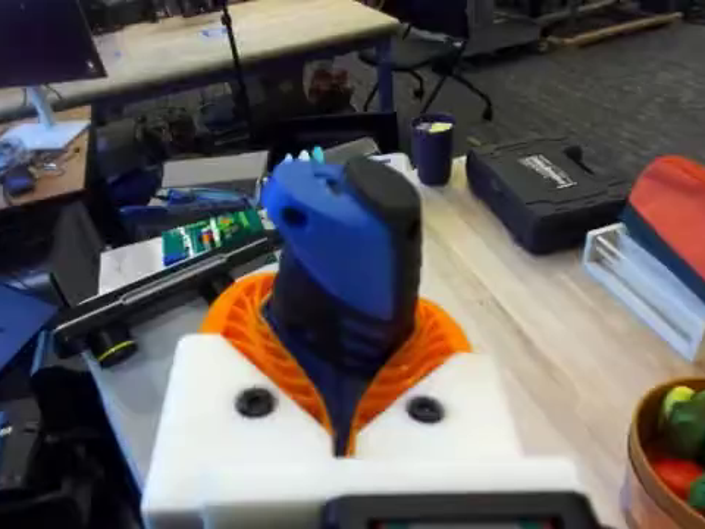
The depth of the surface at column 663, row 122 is 298.2 centimetres.
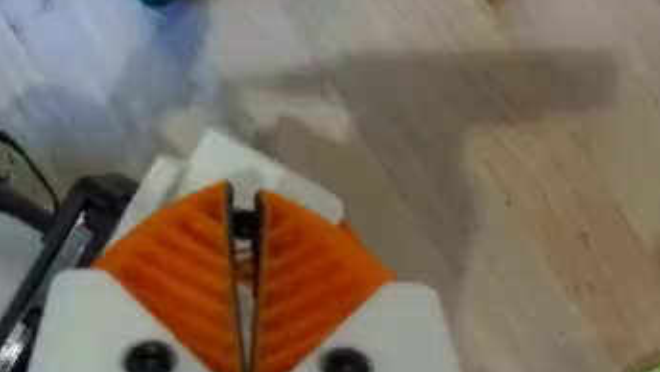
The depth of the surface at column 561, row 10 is 38.1 centimetres.
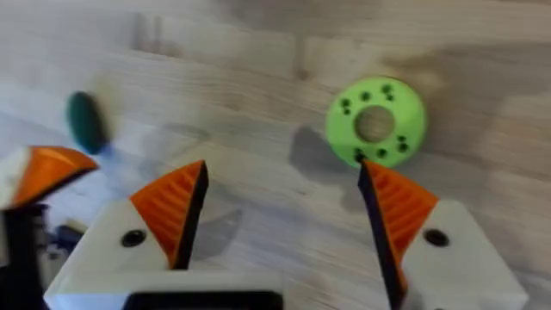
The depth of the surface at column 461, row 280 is 9.7 centimetres.
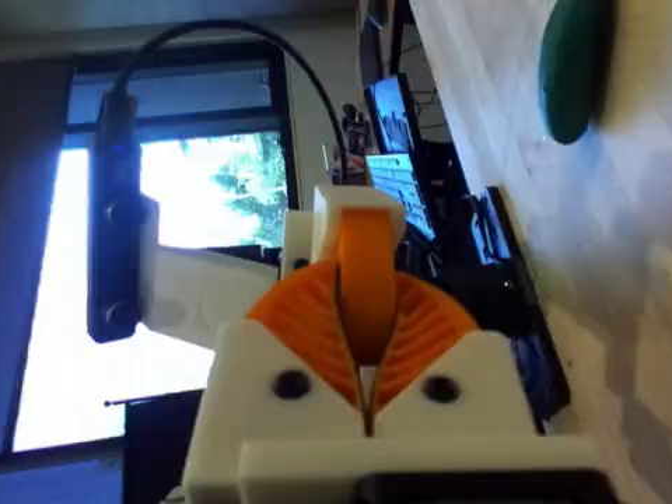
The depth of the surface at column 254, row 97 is 321.2 centimetres.
